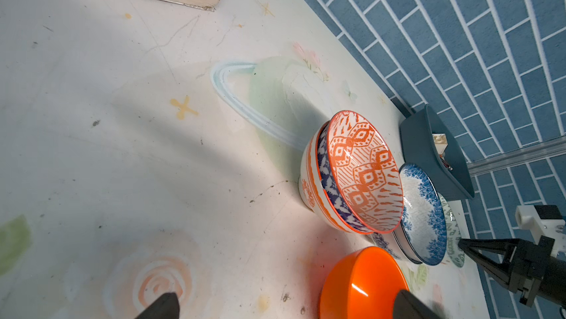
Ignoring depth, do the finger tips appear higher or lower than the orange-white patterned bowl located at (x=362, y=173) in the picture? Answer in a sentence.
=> The finger tips are lower in the picture.
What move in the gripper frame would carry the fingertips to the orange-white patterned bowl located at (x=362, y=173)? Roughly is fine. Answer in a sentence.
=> You'd move 9 centimeters to the right, 4 centimeters down and 18 centimeters forward.
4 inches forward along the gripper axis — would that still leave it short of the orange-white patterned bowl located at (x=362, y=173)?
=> Yes
